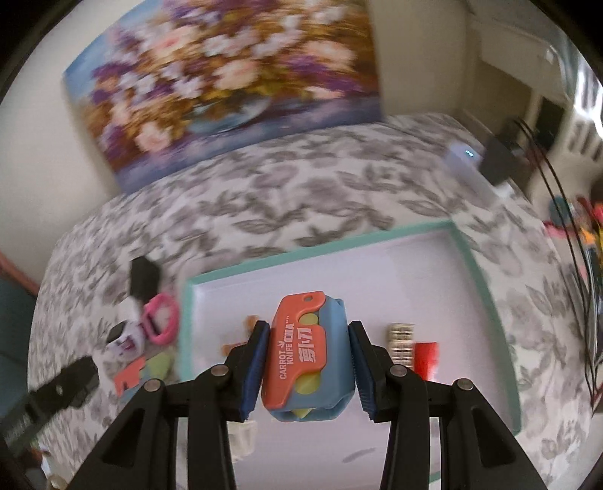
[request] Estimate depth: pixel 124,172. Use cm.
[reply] 37.4 centimetres
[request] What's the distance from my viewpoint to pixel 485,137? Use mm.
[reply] 344 millimetres
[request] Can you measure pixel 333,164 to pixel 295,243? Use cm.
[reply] 14.6 centimetres
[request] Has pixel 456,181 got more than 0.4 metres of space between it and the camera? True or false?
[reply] false
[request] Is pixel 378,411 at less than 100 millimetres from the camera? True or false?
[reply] true
